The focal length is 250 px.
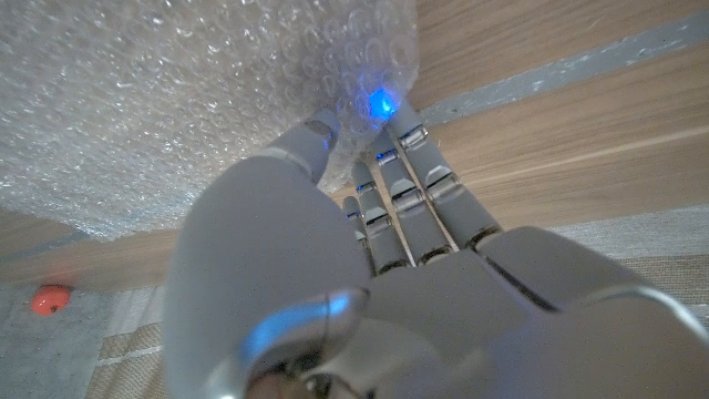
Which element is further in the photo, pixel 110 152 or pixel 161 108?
pixel 110 152

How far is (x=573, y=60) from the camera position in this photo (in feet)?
0.425

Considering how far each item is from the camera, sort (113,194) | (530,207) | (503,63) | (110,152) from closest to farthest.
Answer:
(503,63) < (110,152) < (113,194) < (530,207)

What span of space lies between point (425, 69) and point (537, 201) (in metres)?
0.214

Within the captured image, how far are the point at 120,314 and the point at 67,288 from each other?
0.130 meters

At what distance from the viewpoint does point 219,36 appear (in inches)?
4.33

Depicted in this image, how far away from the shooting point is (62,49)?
0.115 meters

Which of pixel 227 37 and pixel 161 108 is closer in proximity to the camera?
pixel 227 37

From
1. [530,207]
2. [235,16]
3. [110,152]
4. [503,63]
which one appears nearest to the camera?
[235,16]

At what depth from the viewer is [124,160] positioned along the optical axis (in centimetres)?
17.5

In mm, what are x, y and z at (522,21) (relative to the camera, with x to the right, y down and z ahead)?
(80, -78, 113)

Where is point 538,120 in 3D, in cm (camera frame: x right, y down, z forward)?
(12.6, -5.3, 16.4)

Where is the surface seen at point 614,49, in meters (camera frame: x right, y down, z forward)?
(0.134, -0.073, 0.125)

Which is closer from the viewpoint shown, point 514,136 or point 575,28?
point 575,28

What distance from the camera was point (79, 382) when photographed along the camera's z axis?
602 millimetres

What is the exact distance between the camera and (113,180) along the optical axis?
0.195 meters

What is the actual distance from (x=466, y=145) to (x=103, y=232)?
1.258ft

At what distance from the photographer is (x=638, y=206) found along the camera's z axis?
276 millimetres

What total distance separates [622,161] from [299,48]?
0.268m

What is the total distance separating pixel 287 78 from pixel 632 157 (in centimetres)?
27.4

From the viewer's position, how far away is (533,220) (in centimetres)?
30.2

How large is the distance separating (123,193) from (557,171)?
14.75 inches

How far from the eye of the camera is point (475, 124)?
0.166 meters
